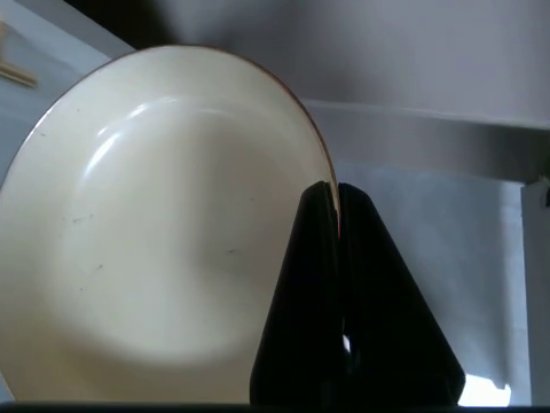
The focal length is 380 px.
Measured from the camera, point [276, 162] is 6.9 inches away.
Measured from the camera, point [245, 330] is 6.8 inches away.
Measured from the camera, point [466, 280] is 26.1 inches away.
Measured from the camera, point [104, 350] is 6.9 inches away.
